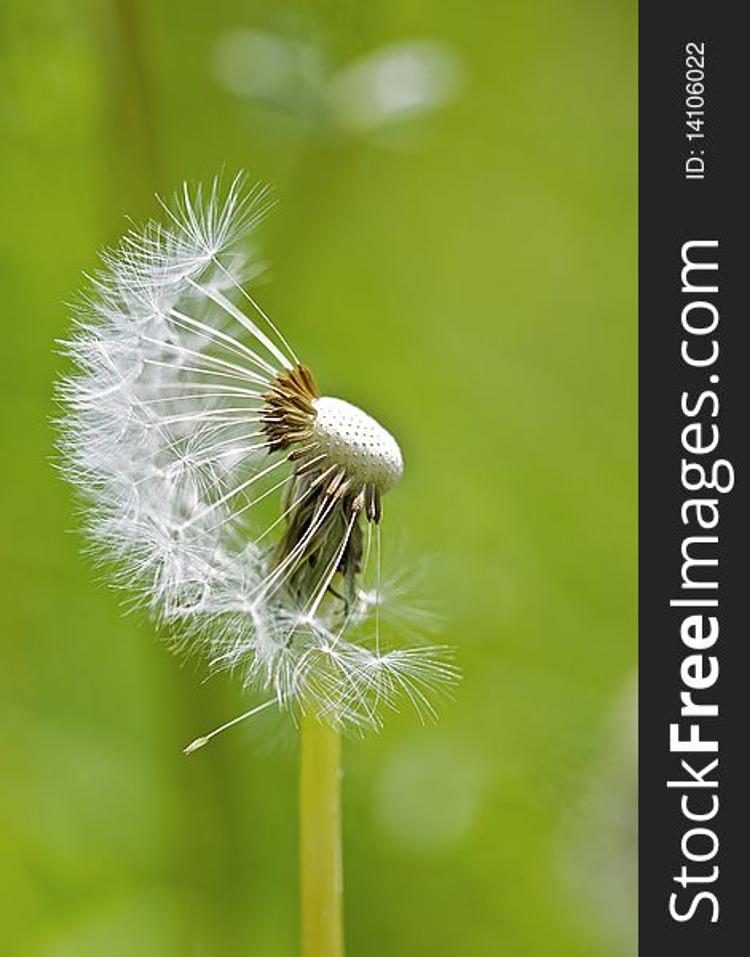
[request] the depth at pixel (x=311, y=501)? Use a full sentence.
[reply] Judging by eye, pixel (x=311, y=501) is 18.0 cm from the camera.
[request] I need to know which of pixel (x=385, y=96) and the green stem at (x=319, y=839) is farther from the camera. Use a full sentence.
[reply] Comparing how far pixel (x=385, y=96) and the green stem at (x=319, y=839) are from the camera, the farther is pixel (x=385, y=96).
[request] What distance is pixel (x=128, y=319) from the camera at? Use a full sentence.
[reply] The depth of pixel (x=128, y=319) is 19.8 cm.
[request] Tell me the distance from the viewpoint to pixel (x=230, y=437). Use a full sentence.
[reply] In this image, the depth of pixel (x=230, y=437) is roughly 19.4 cm.
